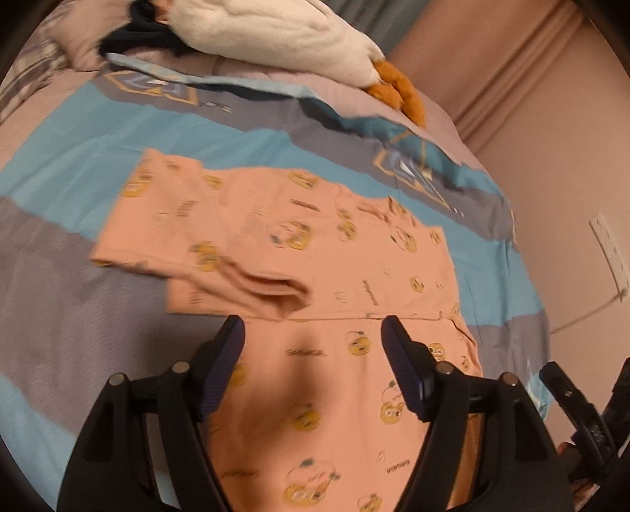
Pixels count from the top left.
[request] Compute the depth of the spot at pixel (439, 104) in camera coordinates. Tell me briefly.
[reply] The camera sees the spot at pixel (439, 104) at a depth of 1044 mm.
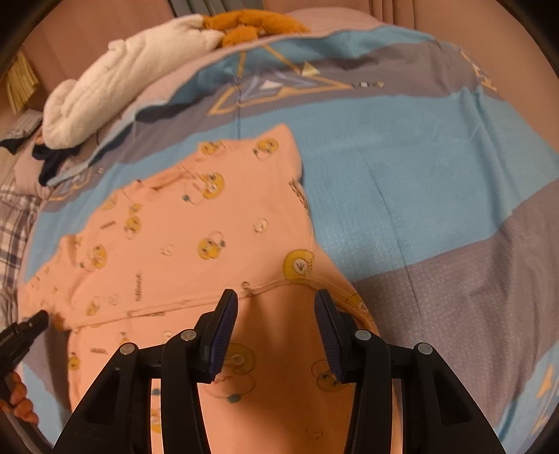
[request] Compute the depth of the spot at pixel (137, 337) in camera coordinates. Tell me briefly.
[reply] The camera sees the spot at pixel (137, 337) at a depth of 150 mm.
